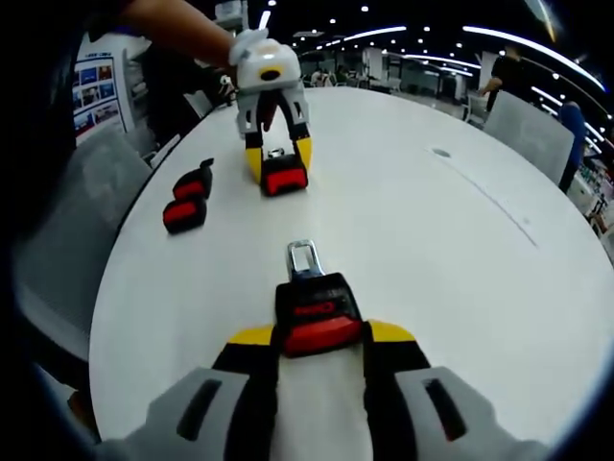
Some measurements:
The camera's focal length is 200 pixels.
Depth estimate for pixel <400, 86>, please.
409.3 cm

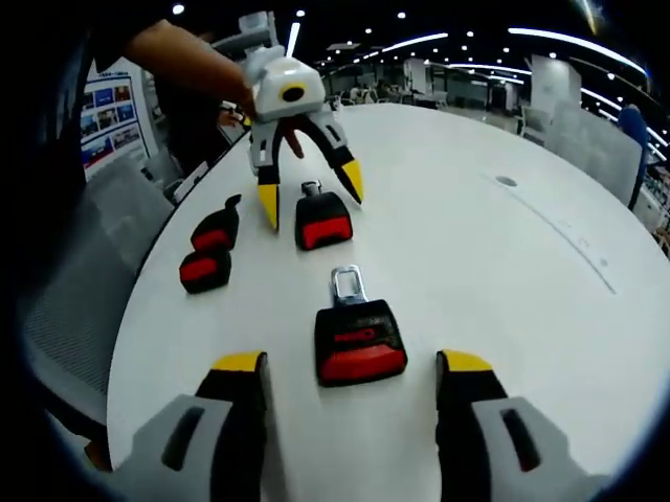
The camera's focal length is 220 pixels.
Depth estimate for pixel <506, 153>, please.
41.4 cm

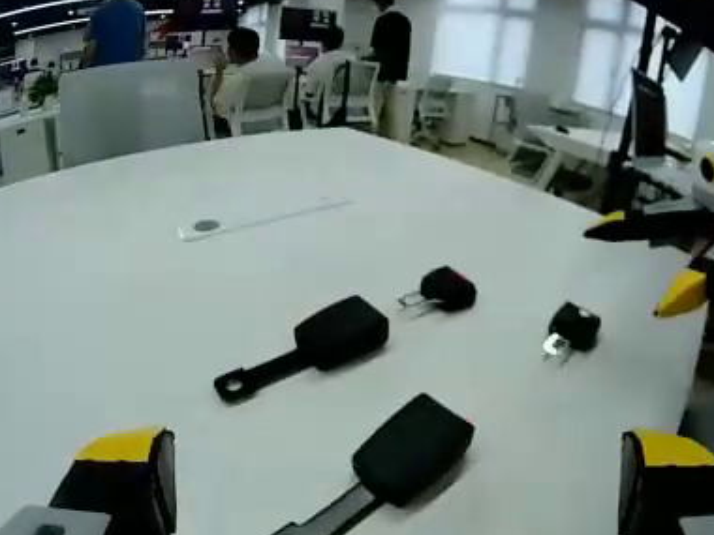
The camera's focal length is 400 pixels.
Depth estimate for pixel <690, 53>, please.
105.1 cm

